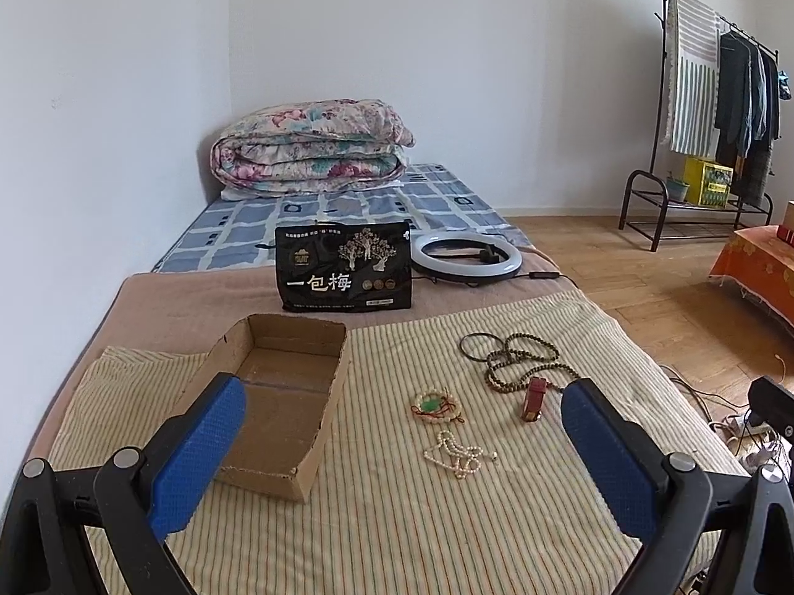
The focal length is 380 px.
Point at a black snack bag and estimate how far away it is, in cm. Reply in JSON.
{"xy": [328, 266], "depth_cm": 65.0}
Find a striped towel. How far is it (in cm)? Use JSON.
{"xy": [684, 113], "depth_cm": 151.0}
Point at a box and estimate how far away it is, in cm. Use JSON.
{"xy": [290, 364], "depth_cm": 52.7}
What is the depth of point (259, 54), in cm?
148.7
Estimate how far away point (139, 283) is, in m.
0.698
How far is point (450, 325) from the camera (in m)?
0.629
